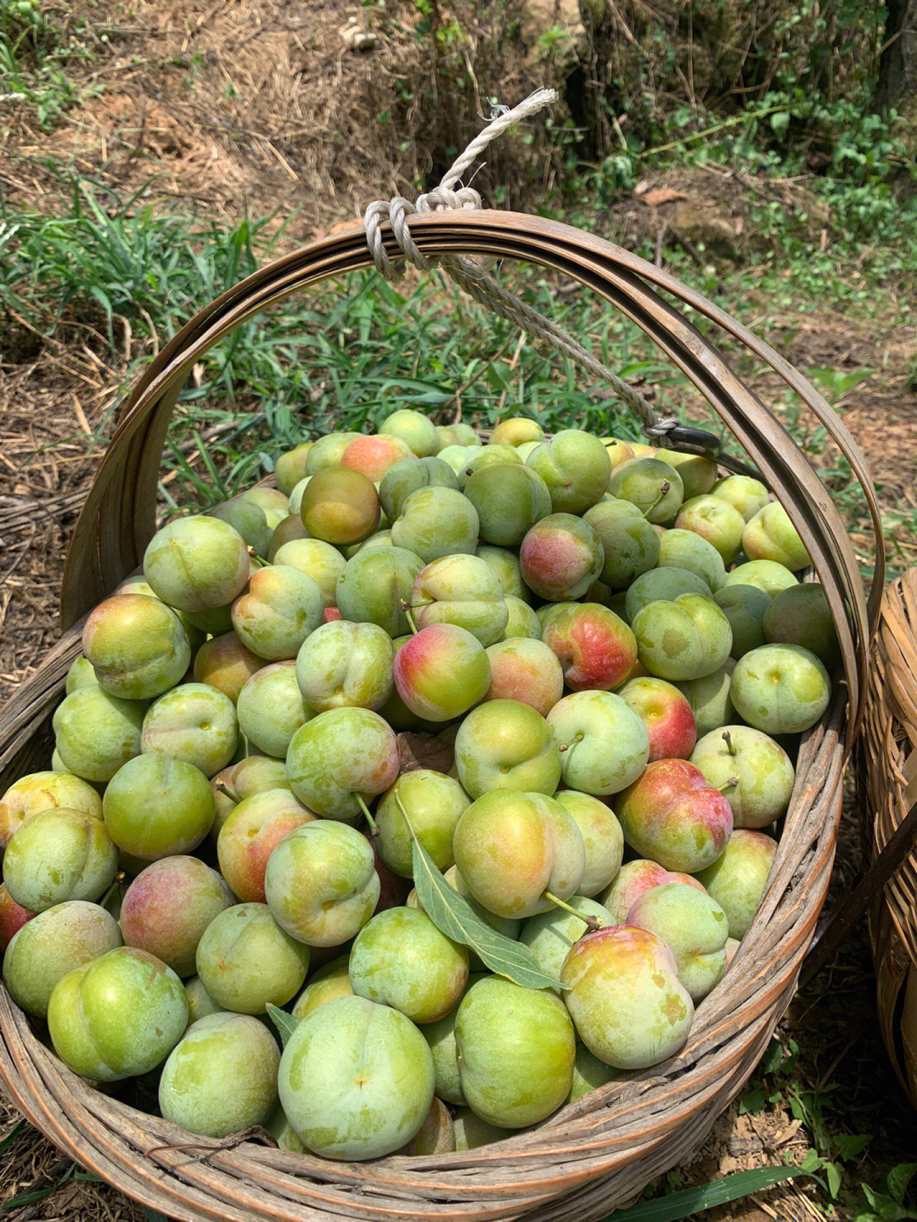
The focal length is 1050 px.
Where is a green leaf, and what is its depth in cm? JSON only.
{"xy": [472, 925], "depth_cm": 32.2}
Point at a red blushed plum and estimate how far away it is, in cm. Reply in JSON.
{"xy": [627, 997], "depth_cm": 30.3}
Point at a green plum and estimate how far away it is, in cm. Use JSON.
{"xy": [363, 1063], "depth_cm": 29.4}
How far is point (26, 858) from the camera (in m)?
0.36
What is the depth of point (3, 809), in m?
0.39
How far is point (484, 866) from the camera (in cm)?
32.3
